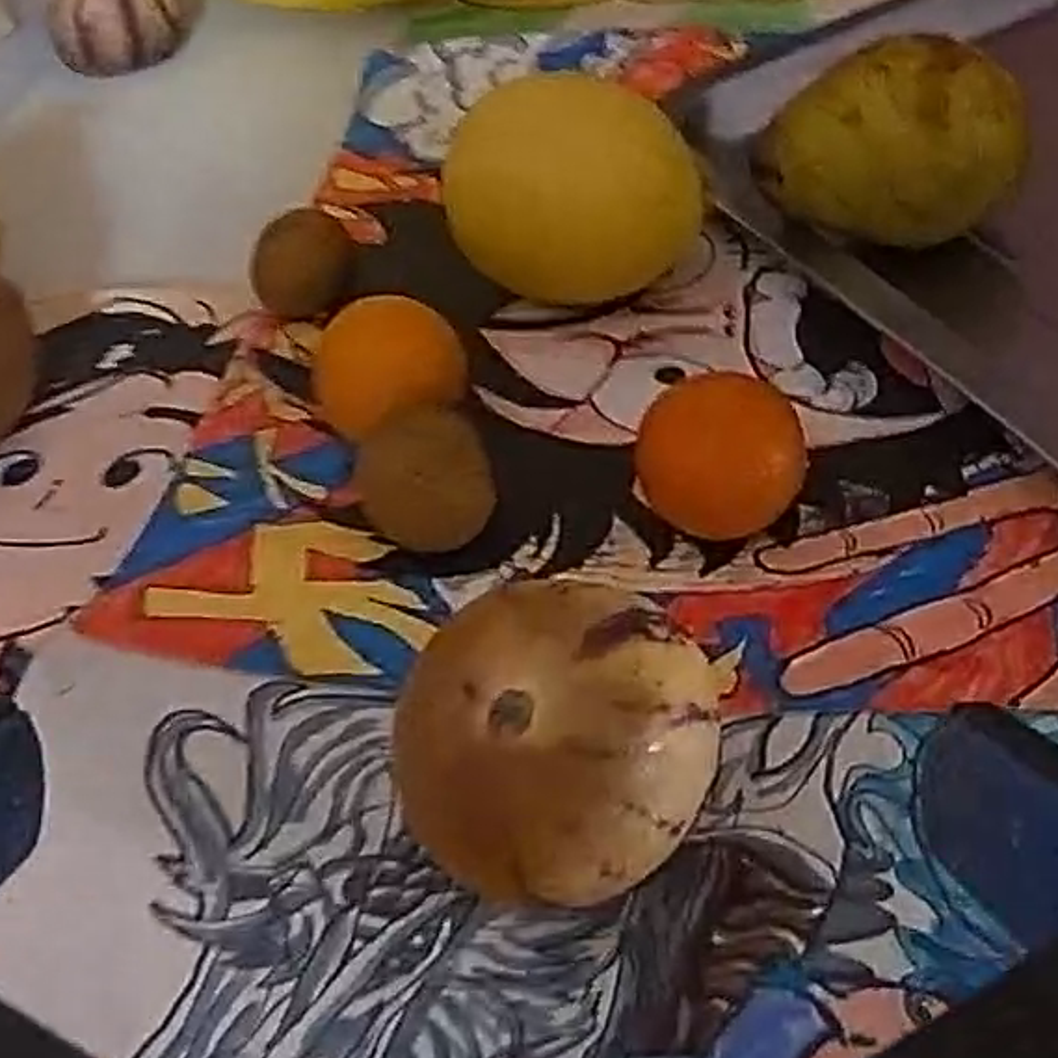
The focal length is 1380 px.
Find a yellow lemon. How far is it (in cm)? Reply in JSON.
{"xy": [568, 185], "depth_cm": 31.3}
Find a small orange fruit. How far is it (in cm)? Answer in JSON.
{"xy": [724, 452], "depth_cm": 25.9}
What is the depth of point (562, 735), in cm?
18.7
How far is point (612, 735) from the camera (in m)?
0.186
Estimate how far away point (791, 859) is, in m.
0.204
